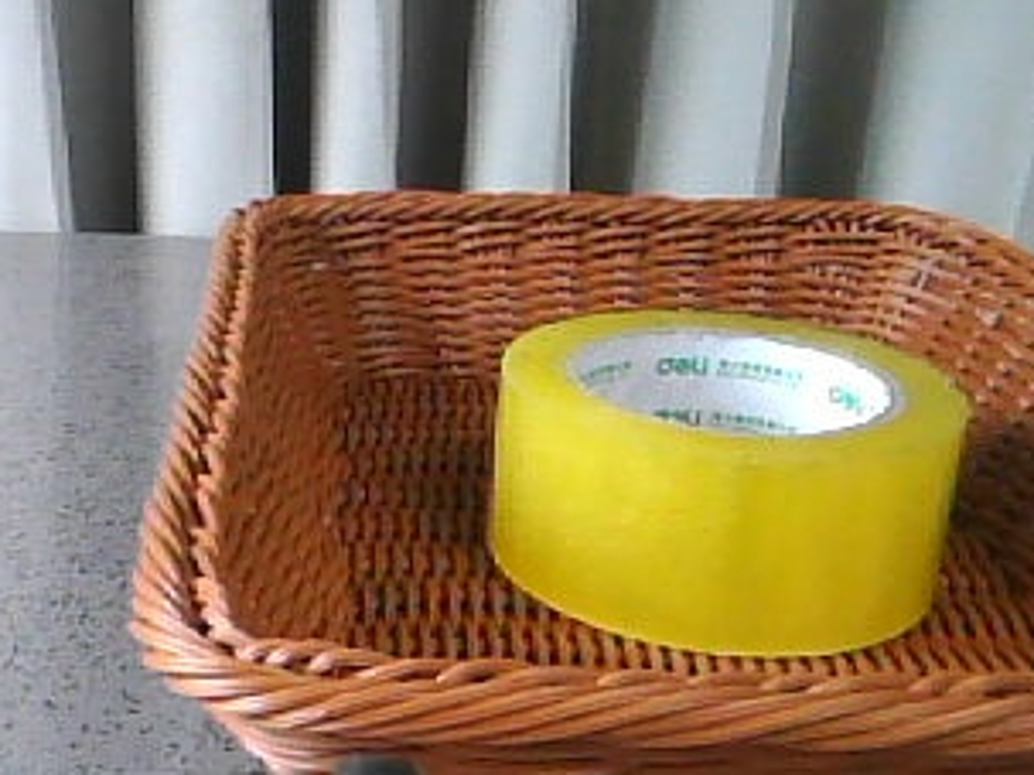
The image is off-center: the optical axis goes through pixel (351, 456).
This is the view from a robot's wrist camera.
Output the position of the tape relative to the camera: x, y, z in cm, axes x right, y down, z forward. (7.9, 0.6, 36.5)
